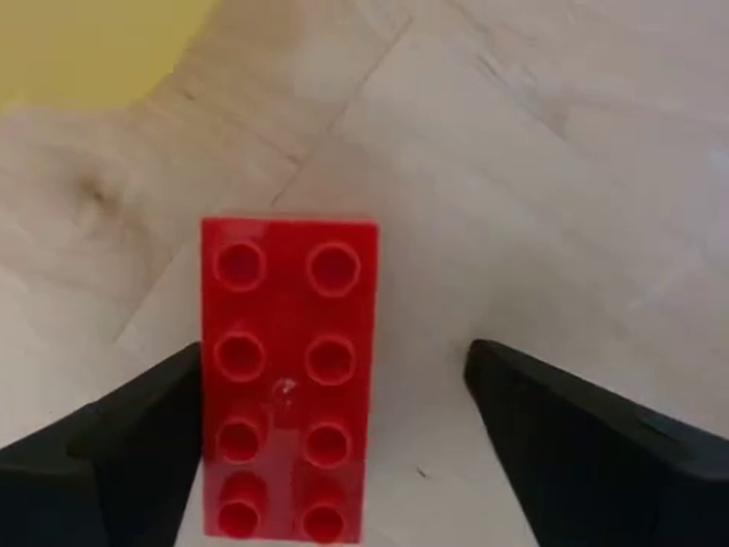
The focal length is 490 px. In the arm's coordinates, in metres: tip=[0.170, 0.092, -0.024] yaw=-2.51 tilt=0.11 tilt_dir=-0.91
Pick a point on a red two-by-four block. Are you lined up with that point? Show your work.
Red two-by-four block: pixel (289, 379)
Going straight down, the gripper lands at: (344, 359)
Error right in the image: about -0.012 m
Error up in the image: about 0.004 m
Image right, in the arm's axes = (cos(yaw), sin(yaw)) = (cos(-2.51), sin(-2.51)) = (-0.807, -0.590)
Image up, in the arm's axes = (-sin(yaw), cos(yaw)) = (0.590, -0.807)
Move = error right * image right + error up * image up = -0.012 * (-0.807, -0.590) + 0.004 * (0.590, -0.807) = (0.012, 0.004) m
Goal = tip + move = (0.170, 0.092) + (0.012, 0.004) = (0.182, 0.096) m
Length of the move = sqrt(0.012^2 + 0.004^2) = 0.013 m
Lined up (within 0.02 m)? 0.013 < 0.02, so yes
